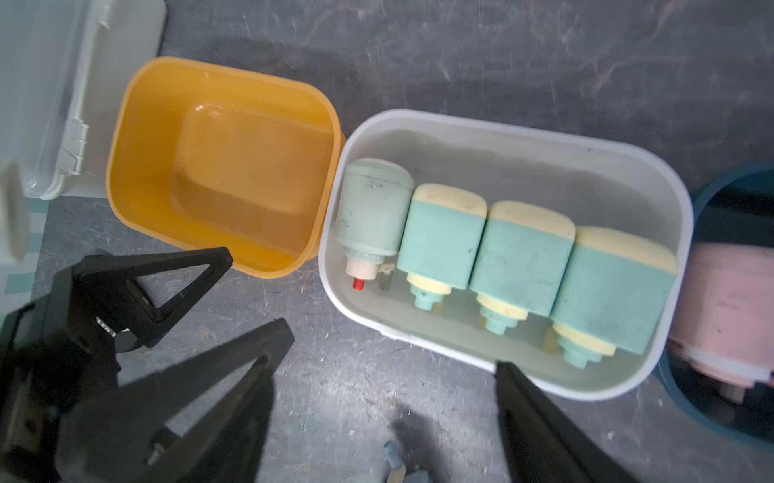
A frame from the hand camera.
Question: How should I move — left/right, up/down — so the gripper aims at the white storage box near 611,185?
Answer: 18.1 centimetres to the right, then 2.4 centimetres up

Question: Given the gripper's current pointing direction, how far ahead of the fingertips is the white storage box near 611,185?
Answer: 14.8 centimetres

